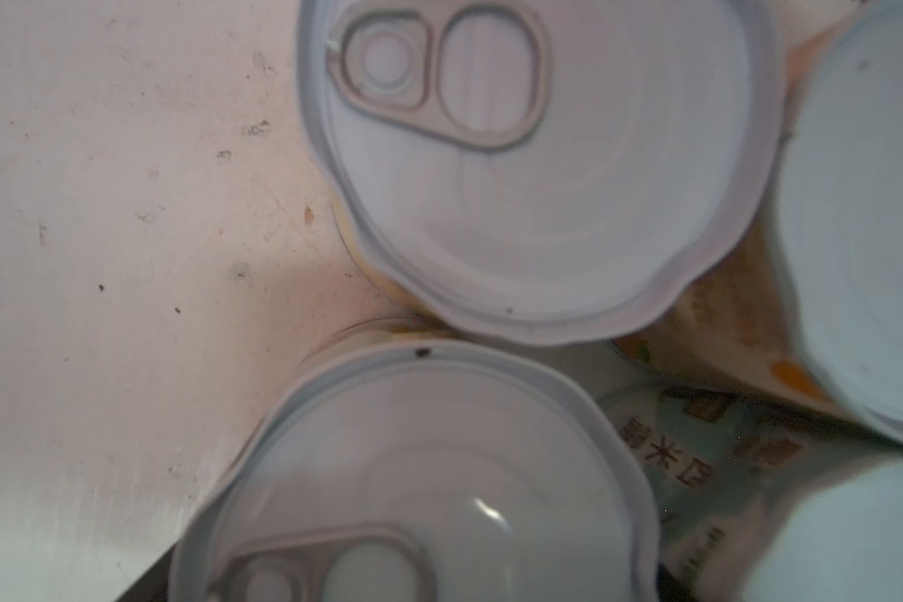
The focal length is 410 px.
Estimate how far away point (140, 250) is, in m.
0.11
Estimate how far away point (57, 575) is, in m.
0.11
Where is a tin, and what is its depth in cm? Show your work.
Position in the image: (544, 101)
Endpoints: (311, 145), (776, 145)
Span in the image = 776 - 311 = 465 px
Real span ~ 7.1 cm
Depth = focal length * real span / span in the image = 410 * 7.1 / 465 = 6.3 cm
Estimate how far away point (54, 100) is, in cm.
11.1
